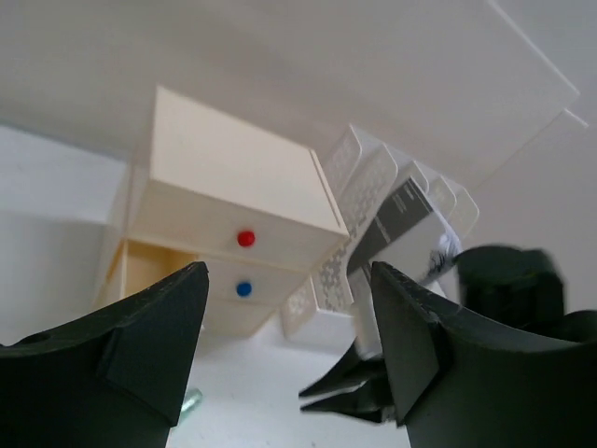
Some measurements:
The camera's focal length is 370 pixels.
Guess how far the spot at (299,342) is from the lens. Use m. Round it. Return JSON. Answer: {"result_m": 0.60}
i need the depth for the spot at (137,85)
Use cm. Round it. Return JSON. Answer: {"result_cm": 59}
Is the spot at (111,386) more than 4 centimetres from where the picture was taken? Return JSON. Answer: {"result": true}
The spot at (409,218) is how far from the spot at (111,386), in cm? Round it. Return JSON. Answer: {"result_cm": 61}
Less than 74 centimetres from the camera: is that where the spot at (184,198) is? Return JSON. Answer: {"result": true}
